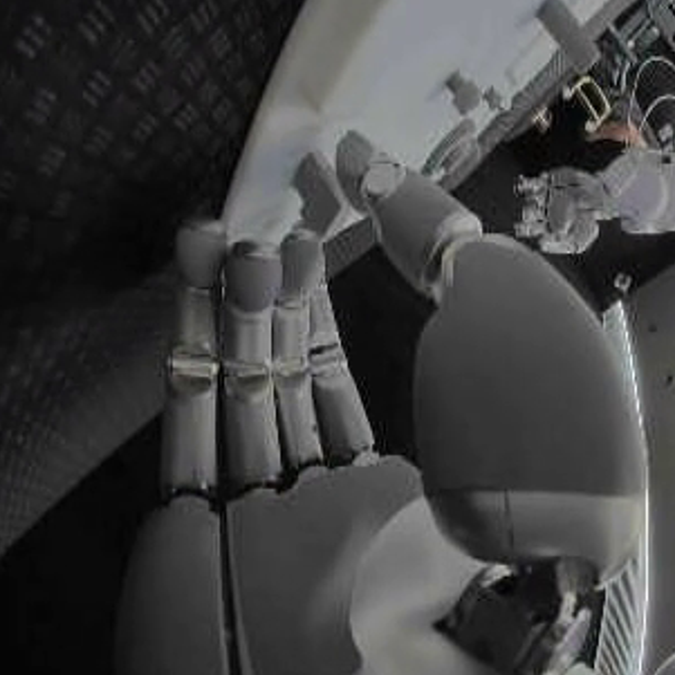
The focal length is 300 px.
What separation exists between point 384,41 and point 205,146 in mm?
58

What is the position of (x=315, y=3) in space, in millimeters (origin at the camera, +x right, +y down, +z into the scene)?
(-8, -64, 55)

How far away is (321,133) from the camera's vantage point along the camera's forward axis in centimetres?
9.8

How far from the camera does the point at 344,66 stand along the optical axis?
0.220 ft

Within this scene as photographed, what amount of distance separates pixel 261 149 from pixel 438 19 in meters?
0.066

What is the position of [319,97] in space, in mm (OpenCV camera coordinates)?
(-7, -55, 76)

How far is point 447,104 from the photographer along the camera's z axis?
0.476ft

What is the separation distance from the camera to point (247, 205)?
11.0 centimetres

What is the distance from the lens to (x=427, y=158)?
234 mm

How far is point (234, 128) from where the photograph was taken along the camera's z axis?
3.21 inches

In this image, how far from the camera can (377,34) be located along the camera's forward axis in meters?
0.062

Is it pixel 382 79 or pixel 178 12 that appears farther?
pixel 382 79

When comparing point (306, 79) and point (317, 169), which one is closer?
point (306, 79)

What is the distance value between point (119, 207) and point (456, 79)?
137 millimetres

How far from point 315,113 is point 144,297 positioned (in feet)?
0.296

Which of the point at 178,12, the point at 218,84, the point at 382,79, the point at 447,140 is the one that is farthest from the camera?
the point at 447,140

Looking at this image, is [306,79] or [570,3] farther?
[570,3]

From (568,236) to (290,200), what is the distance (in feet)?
1.397

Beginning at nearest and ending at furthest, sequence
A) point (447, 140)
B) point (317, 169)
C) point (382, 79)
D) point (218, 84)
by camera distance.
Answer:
1. point (218, 84)
2. point (382, 79)
3. point (317, 169)
4. point (447, 140)

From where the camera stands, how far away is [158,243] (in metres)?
0.096

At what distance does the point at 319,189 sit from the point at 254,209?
2.7 cm

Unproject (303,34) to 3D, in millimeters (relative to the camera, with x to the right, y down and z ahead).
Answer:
(-11, -61, 61)

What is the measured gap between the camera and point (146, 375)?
0.579 feet
